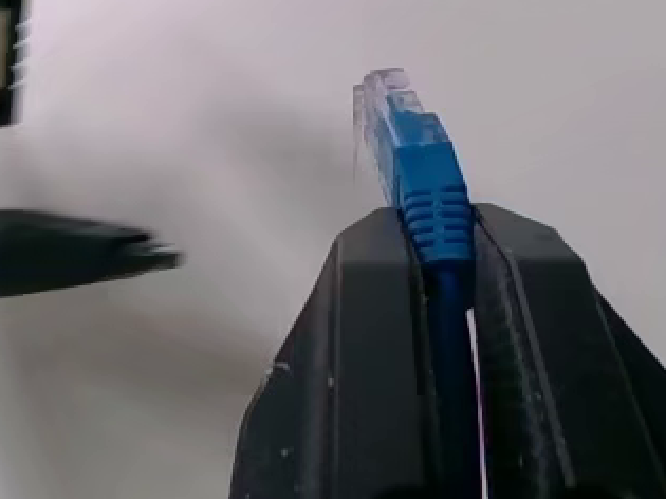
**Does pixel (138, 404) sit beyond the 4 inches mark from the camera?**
yep

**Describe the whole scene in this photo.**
Two dark gripper fingers hold a blue network cable, with its connector pointing away from the camera. Behind it is a plain, pale surface. A blurry dark pointed object comes in from the left, and part of another dark object shows in the top left corner.

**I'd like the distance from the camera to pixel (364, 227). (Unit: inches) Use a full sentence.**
Pixel (364, 227) is at a depth of 3.5 inches.

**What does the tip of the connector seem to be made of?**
It seems to be made of clear plastic.

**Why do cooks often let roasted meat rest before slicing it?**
Resting helps the meat keep more of its juices when it is cut.

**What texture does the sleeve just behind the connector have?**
Raised ridges with grooves

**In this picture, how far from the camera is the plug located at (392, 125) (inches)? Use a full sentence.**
The picture puts the plug located at (392, 125) at a depth of 4.1 inches.

